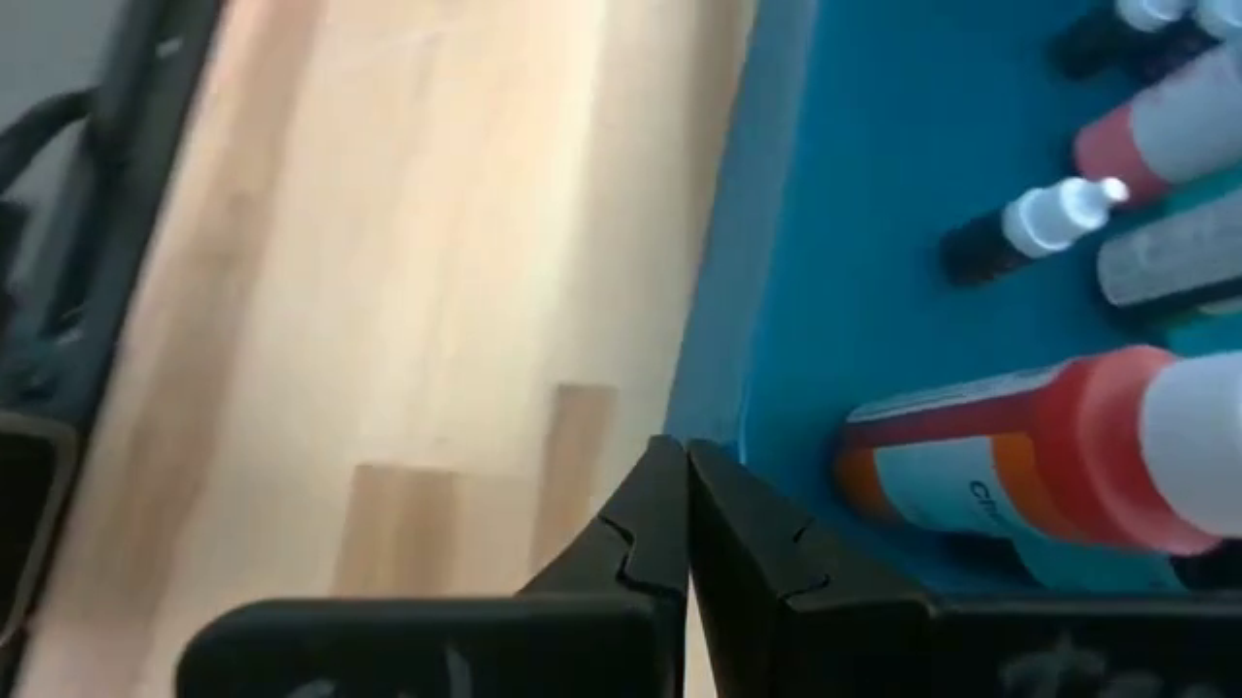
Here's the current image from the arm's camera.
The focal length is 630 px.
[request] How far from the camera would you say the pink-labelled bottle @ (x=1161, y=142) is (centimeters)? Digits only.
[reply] 17.6
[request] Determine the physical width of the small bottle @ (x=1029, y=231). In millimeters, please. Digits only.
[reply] 16
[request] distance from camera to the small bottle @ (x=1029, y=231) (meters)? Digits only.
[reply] 0.161
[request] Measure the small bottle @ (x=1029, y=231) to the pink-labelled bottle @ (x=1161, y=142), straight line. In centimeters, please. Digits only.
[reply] 5.8
